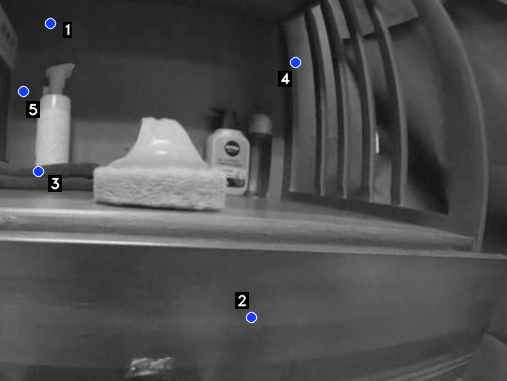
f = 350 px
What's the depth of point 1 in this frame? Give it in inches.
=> about 16.7 inches
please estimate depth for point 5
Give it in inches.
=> about 16.1 inches
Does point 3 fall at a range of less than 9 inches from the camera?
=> no
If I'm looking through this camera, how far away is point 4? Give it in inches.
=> about 21.3 inches
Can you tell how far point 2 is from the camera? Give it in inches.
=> about 5.3 inches
